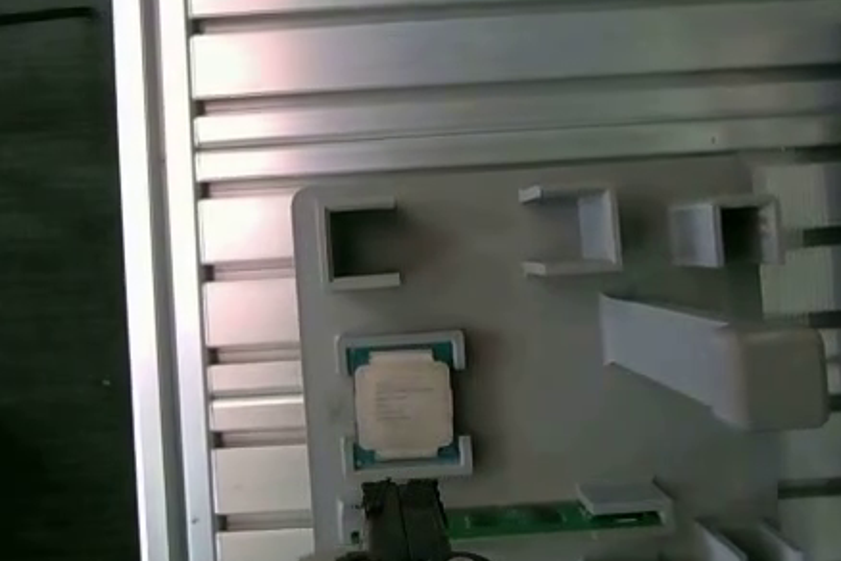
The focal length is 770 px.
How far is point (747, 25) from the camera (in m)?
0.365
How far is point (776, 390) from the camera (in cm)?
21.6
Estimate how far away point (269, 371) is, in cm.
36.4
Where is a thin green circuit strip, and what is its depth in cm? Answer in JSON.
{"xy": [548, 517], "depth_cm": 34.0}
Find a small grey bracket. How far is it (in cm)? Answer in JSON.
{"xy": [722, 229], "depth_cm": 34.6}
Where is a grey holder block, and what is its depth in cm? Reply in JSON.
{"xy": [761, 373], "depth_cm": 21.6}
